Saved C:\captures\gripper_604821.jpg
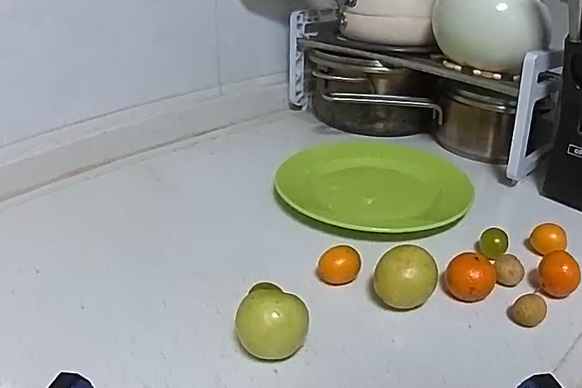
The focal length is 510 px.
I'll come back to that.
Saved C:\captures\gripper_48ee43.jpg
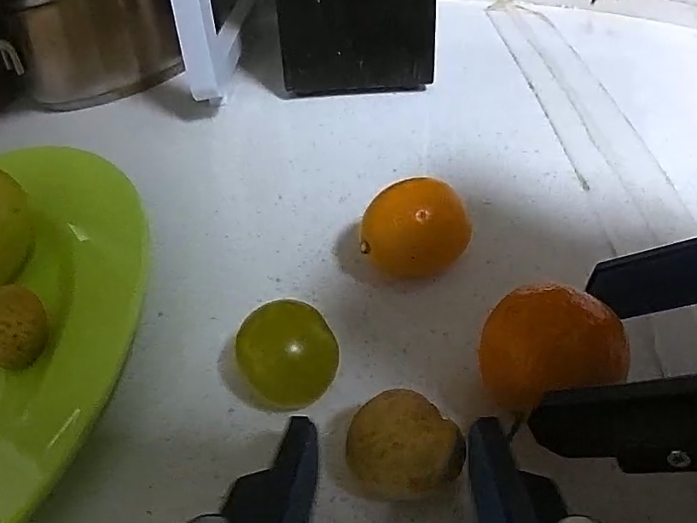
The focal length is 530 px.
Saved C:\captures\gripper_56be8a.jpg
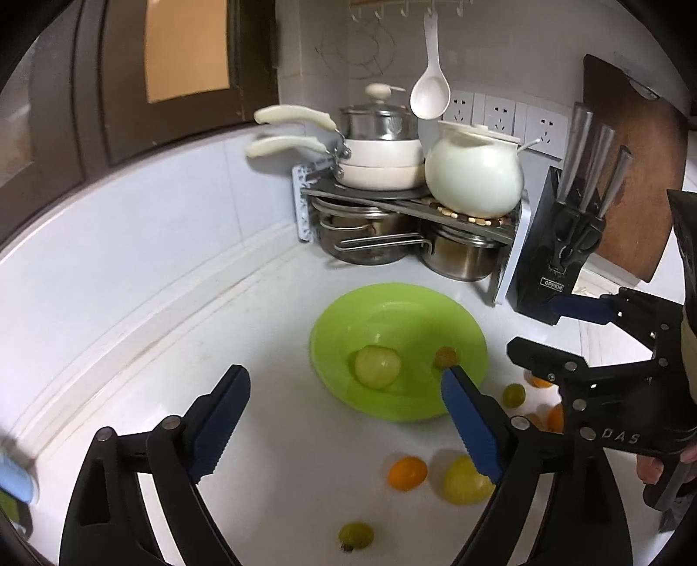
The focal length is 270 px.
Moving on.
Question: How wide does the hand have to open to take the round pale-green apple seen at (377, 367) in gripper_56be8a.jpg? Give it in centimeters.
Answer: 5 cm

